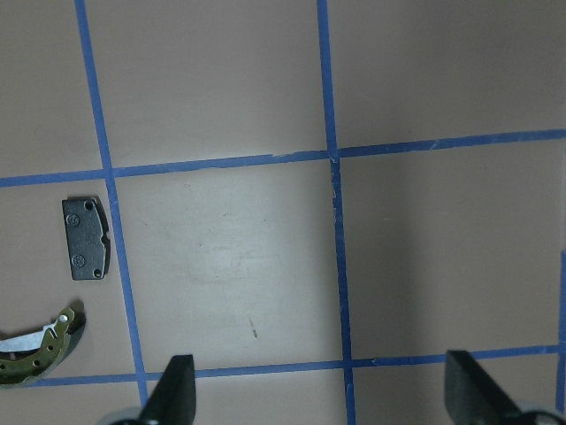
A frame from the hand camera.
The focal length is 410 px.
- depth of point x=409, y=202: 433mm
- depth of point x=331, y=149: 426mm
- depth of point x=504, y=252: 440mm
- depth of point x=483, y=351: 462mm
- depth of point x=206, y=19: 407mm
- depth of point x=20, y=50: 417mm
